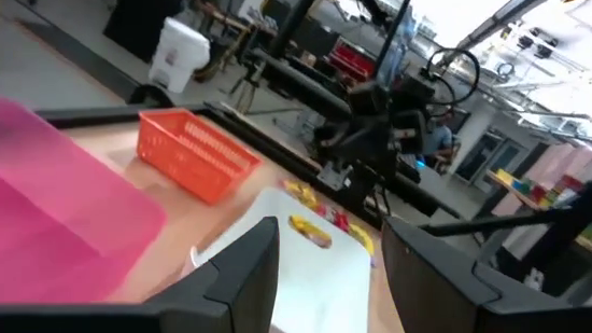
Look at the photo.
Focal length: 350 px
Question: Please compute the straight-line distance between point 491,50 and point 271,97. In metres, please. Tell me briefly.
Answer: 2.92 meters

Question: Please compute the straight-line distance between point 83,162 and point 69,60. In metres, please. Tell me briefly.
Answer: 3.26 meters

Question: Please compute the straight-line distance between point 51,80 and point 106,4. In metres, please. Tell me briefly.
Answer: 3.51 meters

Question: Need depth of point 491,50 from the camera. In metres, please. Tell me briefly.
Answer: Close to 4.24 meters.

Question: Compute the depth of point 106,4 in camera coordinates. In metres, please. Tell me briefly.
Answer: Approximately 5.24 meters.

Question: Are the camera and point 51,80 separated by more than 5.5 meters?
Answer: No.

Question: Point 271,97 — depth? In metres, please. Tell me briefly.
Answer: Approximately 5.10 meters.

